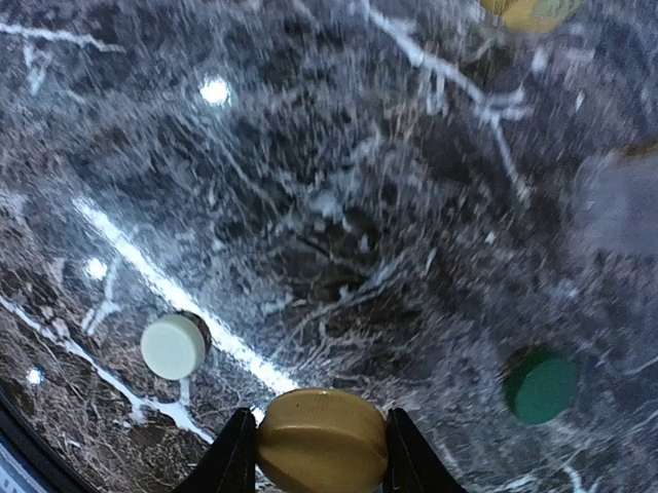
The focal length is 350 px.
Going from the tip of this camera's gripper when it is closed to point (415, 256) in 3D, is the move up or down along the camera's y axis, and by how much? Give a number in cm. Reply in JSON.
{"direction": "up", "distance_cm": 4.8}

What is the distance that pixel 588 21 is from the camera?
141 millimetres

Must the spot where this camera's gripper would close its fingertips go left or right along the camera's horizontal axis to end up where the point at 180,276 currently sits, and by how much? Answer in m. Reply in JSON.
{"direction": "left", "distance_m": 0.066}

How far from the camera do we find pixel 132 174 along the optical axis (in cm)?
15.4

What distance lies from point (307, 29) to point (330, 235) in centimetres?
10.1

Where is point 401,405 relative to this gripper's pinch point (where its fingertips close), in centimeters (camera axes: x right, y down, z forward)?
(4.0, 2.6, 6.6)

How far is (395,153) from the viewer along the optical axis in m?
0.151

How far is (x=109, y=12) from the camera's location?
0.148 m

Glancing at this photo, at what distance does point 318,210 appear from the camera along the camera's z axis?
0.503 ft

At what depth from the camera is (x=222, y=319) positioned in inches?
6.21

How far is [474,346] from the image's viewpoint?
156 mm

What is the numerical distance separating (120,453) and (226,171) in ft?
0.587

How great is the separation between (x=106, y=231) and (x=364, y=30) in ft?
0.531

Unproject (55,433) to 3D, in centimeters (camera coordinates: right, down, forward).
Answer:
(-17.8, 12.5, 16.7)

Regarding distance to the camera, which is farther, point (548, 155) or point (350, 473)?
point (548, 155)

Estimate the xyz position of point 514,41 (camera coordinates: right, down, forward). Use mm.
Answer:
(103, -109, 144)

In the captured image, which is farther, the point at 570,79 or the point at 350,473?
the point at 570,79

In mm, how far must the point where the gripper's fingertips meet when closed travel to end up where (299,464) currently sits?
15

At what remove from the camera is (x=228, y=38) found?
0.487 feet

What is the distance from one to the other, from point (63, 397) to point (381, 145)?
23.3 cm

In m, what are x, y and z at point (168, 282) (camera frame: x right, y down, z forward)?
(-0.072, 0.017, 0.157)

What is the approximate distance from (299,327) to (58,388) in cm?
16.1

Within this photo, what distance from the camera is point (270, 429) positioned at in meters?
0.081

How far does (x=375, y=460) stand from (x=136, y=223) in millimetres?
145
